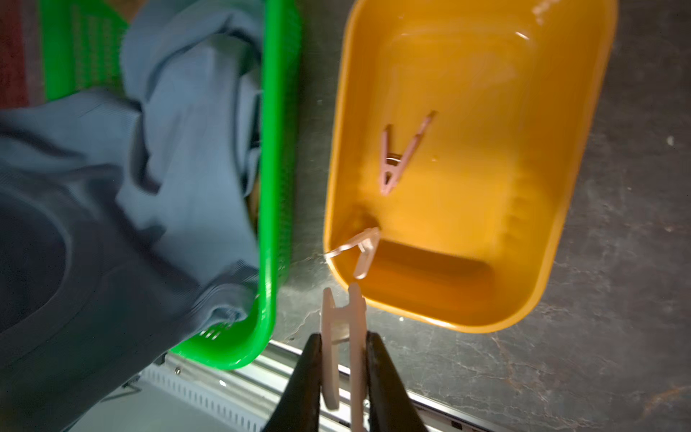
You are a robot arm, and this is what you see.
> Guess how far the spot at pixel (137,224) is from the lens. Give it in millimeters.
About 229 mm
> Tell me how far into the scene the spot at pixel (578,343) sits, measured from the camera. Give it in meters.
About 0.223 m
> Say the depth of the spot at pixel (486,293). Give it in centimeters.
About 20.8 cm
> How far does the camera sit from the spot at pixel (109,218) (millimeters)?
About 231 mm
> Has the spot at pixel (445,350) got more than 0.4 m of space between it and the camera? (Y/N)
N
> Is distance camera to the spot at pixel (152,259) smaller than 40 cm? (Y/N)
Y
